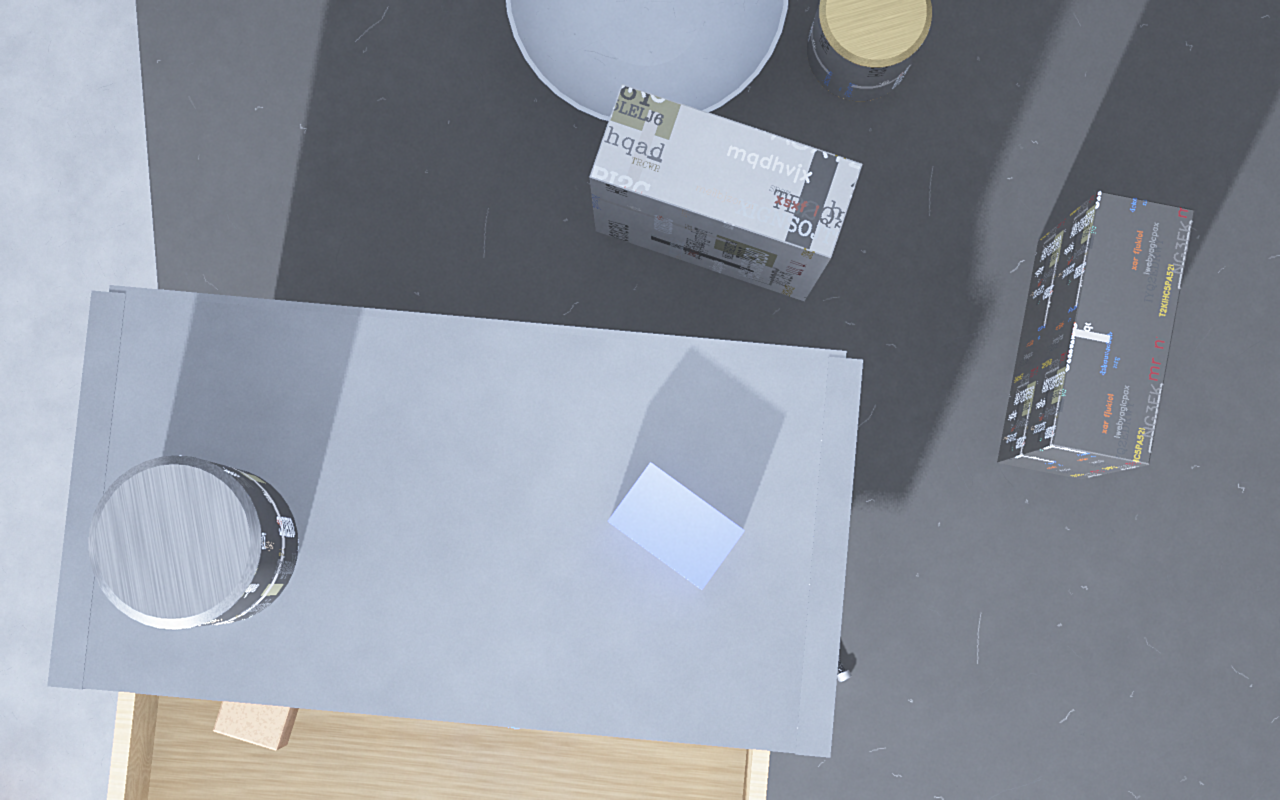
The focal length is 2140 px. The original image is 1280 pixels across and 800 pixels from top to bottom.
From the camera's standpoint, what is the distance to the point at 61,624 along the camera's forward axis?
101.8 cm

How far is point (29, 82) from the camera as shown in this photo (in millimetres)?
2323

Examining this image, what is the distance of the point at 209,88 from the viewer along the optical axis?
1.507m

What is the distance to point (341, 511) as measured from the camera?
102.3 cm

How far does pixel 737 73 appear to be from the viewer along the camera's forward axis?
147.0 centimetres

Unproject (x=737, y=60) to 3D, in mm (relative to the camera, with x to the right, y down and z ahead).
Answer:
(67, -235, 1480)

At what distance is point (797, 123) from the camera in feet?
4.939

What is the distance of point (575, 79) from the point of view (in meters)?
1.481

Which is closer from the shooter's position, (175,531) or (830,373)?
(175,531)

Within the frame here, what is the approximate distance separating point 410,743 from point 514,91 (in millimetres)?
567

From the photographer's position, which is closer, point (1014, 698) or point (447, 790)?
point (447, 790)

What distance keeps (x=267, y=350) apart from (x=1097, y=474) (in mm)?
627

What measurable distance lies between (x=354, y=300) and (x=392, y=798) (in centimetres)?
48.8

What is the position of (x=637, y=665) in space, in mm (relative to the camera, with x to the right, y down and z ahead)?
(-1, 126, 1017)

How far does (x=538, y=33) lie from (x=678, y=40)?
101 mm

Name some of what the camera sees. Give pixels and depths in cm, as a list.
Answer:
- box (719,193): 129.3 cm

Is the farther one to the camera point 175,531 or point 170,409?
point 170,409

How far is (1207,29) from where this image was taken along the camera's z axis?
1511 mm
